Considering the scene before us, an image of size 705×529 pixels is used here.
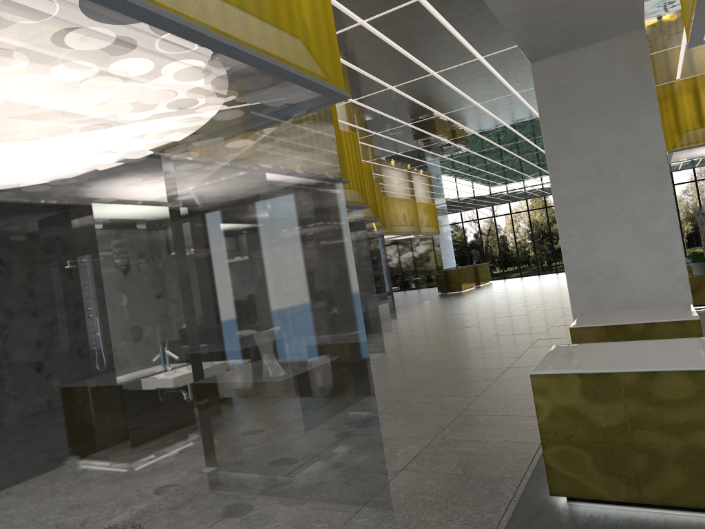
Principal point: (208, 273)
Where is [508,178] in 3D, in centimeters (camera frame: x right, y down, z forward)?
(1555, -492, 3054)

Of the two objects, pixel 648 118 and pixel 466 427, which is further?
pixel 648 118

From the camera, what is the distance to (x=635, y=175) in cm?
939

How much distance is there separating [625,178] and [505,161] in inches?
645

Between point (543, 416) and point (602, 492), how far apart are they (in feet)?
2.29

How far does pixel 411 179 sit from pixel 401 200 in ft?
21.1

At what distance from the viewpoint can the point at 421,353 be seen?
1462 cm

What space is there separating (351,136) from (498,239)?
1436 inches

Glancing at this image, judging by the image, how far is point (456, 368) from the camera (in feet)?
39.1

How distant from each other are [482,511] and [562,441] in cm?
91

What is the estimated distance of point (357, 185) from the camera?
1519 cm

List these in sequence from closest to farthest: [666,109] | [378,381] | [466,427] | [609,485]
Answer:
[609,485] → [466,427] → [378,381] → [666,109]

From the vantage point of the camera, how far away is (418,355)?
14.3 m

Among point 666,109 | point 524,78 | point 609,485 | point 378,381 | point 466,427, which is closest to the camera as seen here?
point 609,485

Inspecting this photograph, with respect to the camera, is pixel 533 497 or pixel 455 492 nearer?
pixel 533 497

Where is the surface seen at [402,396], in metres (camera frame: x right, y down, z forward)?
(3.30, 2.11, 10.08)

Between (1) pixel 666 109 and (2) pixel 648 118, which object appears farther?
(1) pixel 666 109

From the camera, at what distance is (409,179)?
84.4 feet

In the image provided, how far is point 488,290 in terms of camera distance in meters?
35.5

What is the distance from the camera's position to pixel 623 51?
30.8ft

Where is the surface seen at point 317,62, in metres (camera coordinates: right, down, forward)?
(0.95, -1.85, 5.16)

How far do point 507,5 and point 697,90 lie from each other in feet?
36.8

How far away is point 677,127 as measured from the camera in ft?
49.7
